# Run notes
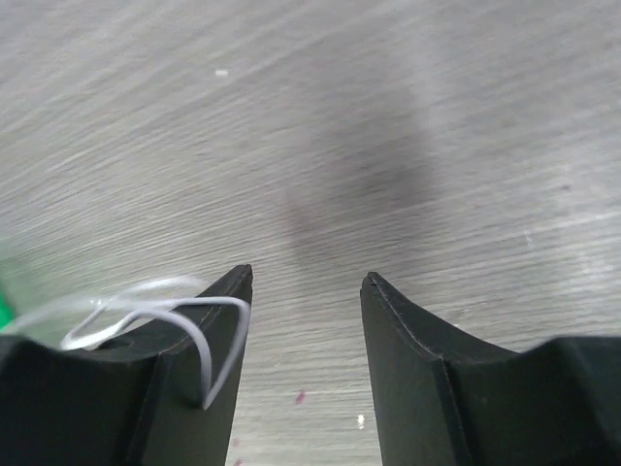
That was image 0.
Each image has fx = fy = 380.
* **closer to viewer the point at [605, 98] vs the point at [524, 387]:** the point at [524, 387]
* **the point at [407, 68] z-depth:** 0.16m
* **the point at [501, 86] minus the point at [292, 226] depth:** -0.04m
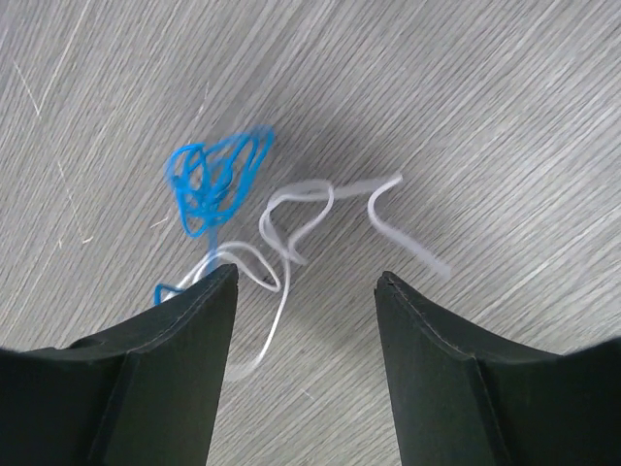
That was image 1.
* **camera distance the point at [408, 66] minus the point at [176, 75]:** -0.02m
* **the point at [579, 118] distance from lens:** 0.14m
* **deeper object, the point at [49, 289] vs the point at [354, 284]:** the point at [49, 289]
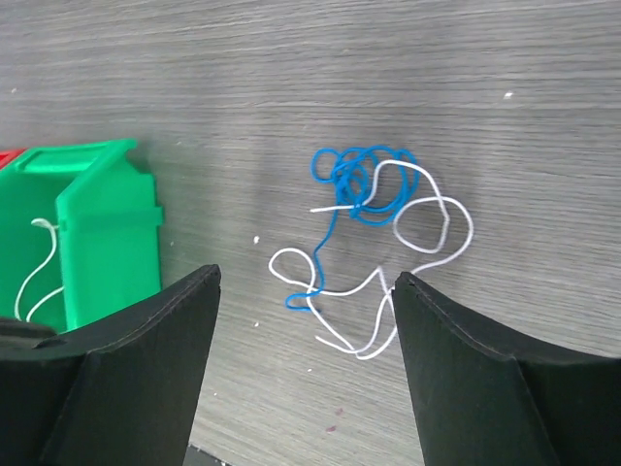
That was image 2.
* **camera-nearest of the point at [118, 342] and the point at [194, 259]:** the point at [118, 342]
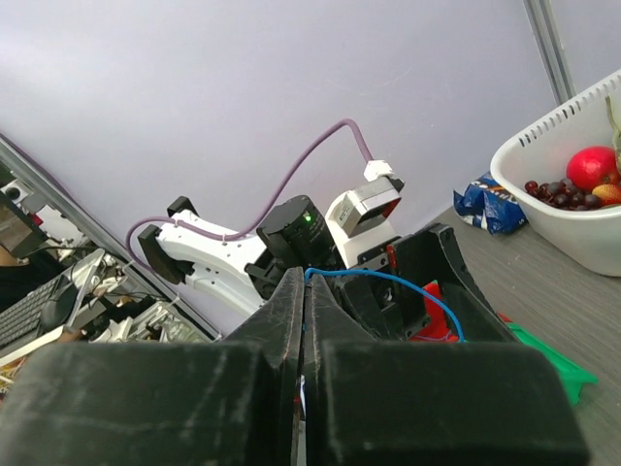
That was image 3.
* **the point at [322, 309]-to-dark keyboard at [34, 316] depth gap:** 0.64m
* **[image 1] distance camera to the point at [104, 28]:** 0.17m
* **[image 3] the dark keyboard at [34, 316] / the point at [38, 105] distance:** 0.40m
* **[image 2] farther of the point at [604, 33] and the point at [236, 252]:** the point at [236, 252]
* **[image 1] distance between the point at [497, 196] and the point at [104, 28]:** 0.19m
